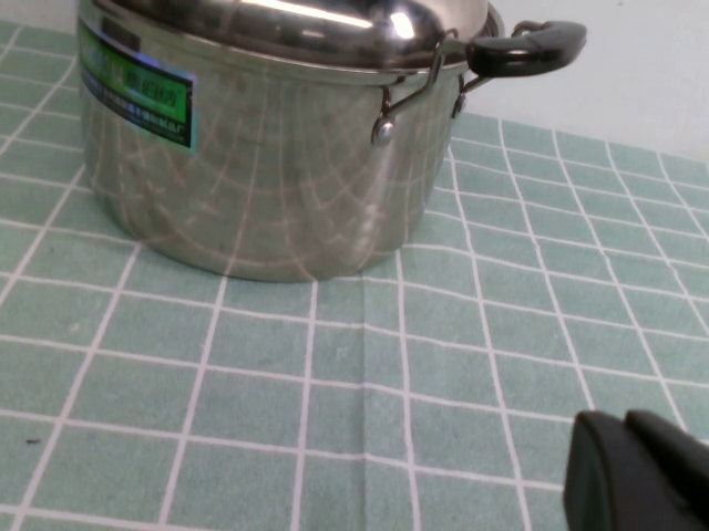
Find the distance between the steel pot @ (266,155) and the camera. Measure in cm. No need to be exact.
31
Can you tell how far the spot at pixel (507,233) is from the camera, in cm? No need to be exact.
46
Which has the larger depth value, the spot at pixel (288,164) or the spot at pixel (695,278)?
spot at pixel (695,278)
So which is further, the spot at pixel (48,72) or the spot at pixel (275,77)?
spot at pixel (48,72)
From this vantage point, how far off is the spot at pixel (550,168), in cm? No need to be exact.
54
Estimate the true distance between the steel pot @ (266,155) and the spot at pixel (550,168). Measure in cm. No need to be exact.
31
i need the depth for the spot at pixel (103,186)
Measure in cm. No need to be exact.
36
